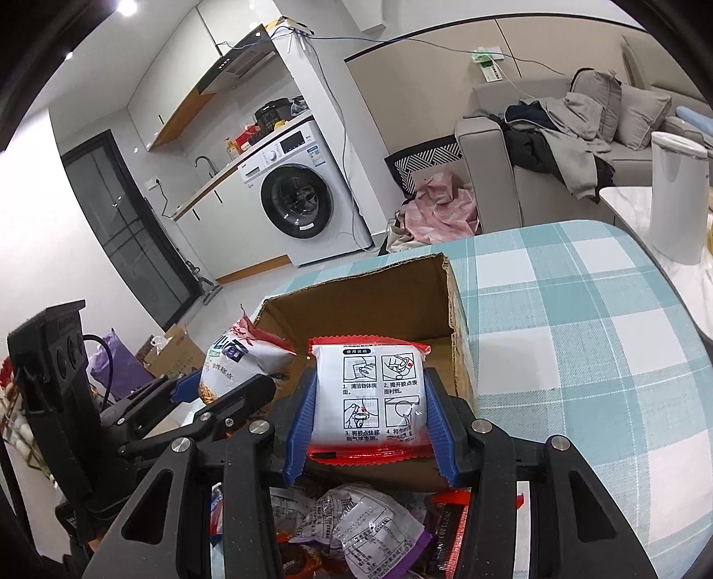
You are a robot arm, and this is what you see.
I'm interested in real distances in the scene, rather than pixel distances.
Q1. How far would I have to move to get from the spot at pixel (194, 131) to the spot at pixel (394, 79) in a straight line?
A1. 198.2 centimetres

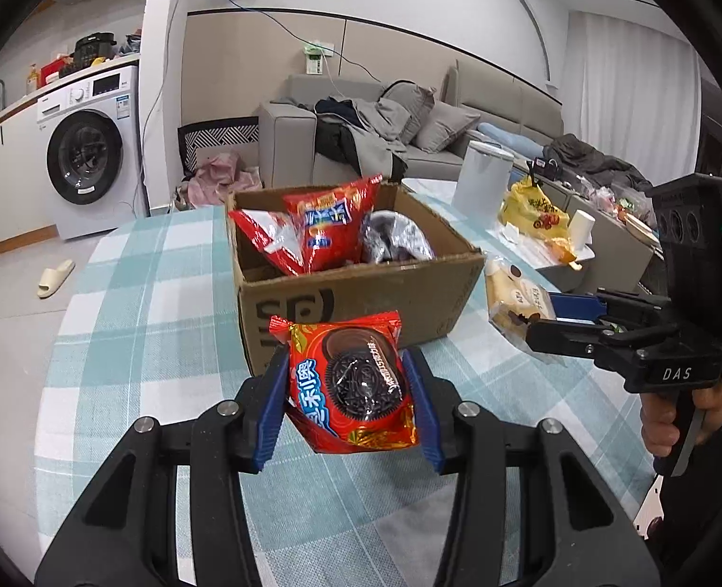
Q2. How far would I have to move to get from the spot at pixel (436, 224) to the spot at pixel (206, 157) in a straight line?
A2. 230.2 centimetres

